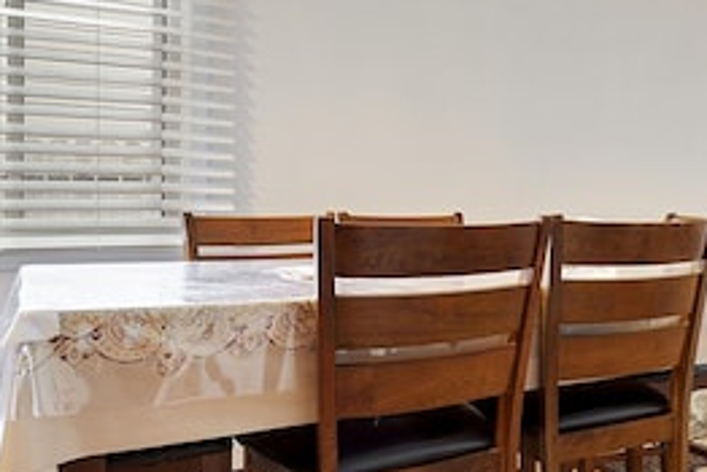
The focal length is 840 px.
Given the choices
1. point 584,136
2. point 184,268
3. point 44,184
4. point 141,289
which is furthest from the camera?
point 584,136

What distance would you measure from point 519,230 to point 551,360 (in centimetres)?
32

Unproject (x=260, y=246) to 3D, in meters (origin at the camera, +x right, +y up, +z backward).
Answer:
(-0.24, -0.03, -2.52)

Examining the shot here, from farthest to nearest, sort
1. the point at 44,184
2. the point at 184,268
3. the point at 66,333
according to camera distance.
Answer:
1. the point at 44,184
2. the point at 184,268
3. the point at 66,333

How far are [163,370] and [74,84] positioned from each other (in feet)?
5.29

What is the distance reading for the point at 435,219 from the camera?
2.63 metres

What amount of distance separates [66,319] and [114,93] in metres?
1.61

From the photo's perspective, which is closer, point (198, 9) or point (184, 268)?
point (184, 268)

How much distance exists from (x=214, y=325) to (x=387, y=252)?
31cm

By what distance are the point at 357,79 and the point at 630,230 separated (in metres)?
1.69

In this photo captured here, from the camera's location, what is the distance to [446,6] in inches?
126

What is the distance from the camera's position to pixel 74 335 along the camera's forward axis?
4.59ft

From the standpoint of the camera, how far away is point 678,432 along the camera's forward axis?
5.86 feet

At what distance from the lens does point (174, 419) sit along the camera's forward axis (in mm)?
1480

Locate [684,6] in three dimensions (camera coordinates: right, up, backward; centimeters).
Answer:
(155, 109, -369)

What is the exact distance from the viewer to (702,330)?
1822mm

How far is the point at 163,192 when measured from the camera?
293 cm

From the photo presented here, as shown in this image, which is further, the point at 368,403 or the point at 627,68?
the point at 627,68

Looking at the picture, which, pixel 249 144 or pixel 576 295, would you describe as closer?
pixel 576 295

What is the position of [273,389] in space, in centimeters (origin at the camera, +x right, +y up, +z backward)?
(-12, -26, -150)

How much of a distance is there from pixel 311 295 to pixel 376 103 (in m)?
1.65

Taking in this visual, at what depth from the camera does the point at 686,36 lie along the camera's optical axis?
3709 mm

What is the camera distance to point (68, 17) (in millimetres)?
2810
